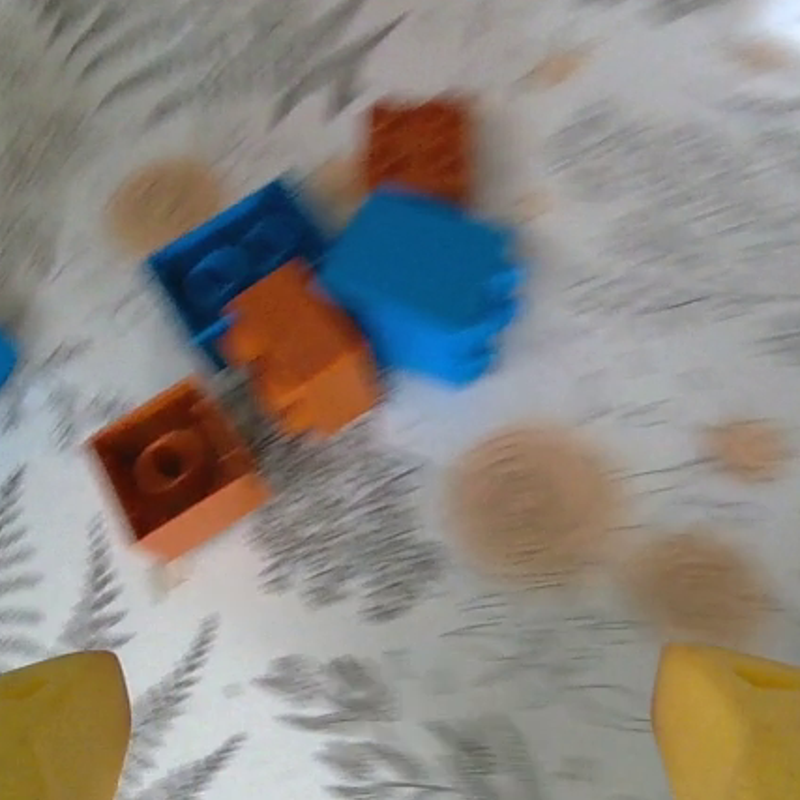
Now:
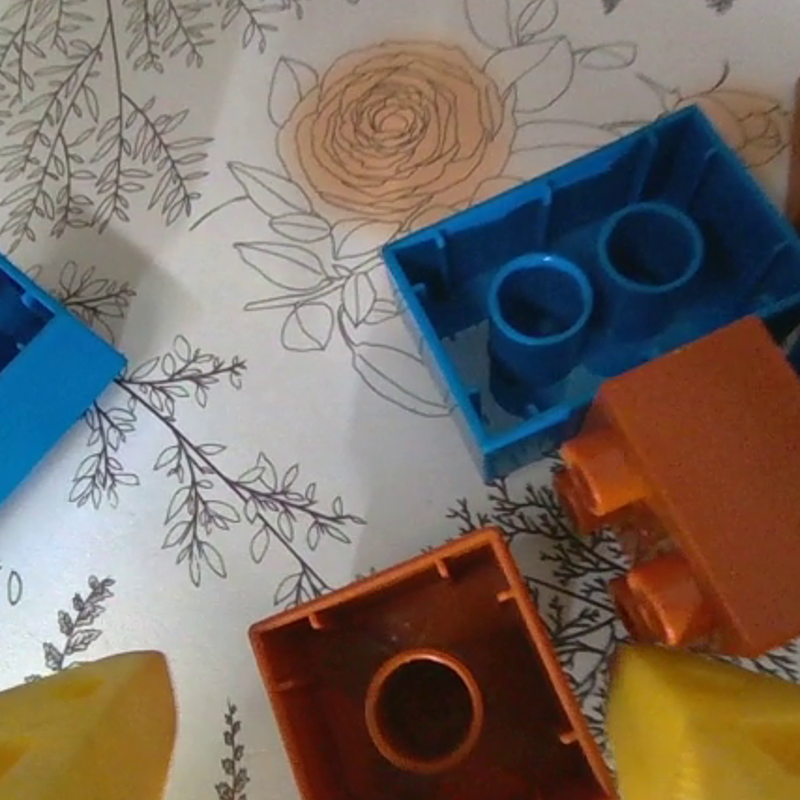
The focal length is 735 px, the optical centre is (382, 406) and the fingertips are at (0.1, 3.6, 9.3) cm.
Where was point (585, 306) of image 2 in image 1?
[235, 270]
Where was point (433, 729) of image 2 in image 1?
[175, 470]
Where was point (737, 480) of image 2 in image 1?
[290, 322]
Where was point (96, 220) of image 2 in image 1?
out of view
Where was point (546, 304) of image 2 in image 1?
[222, 274]
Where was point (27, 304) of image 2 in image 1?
out of view
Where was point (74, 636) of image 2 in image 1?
[8, 495]
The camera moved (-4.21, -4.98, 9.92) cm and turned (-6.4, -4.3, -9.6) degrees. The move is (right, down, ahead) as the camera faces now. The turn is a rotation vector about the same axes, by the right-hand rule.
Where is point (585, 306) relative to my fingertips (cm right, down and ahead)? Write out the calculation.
Same point in image 1: (235, 270)
Lens distortion: small
Without the rotation = (235, 270) rotated by (6.4, 4.3, 9.6) degrees = (320, 167)
Disparity in x = 320 - 585 = -265 px
Pixels from centre = 320 - 382 = -62 px
Depth = (focal length · move right - pixels from centre · move ahead) / disparity = (735 · (-4.21) - (-62) · 9.92) / (-265) = (-3094.35 - (-615.04)) / (-265) = -2479.31 / (-265) = 9.4 cm
Right of the camera = (x - centre x) · depth / focal length = (585 - 382) · 9.4 / 735 = 2.6 cm
Down from the camera = (y - centre y) · depth / focal length = (306 - 406) · 9.4 / 735 = -1.3 cm
From the fingertips = (right, down, depth) - fingertips = (2.6, -1.3, 9.4) - (0.1, 3.6, 9.3) = (2.5, -4.9, 0.1) cm
Is that point where the fingertips would close? no
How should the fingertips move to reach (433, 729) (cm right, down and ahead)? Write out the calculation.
Same point in image 1: (175, 470)
Lens distortion: small
Without the rotation = (175, 470) rotated by (6.4, 4.3, 9.6) degrees = (233, 358)
Disparity in y = 358 - 729 = -371 px
Pixels from centre = 358 - 406 = -48 px
Depth = (focal length · move down - pixels from centre · move ahead) / disparity = (735 · (-4.98) - (-48) · 9.92) / (-371) = (-3660.3 - (-476.16)) / (-371) = -3184.14 / (-371) = 8.6 cm
Right of the camera = (x - centre x) · depth / focal length = (433 - 382) · 8.6 / 735 = 0.6 cm
Down from the camera = (y - centre y) · depth / focal length = (729 - 406) · 8.6 / 735 = 3.8 cm
From the fingertips = (right, down, depth) - fingertips = (0.6, 3.8, 8.6) - (0.1, 3.6, 9.3) = (0.5, 0.2, -0.7) cm
Is that point where the fingertips would close? yes
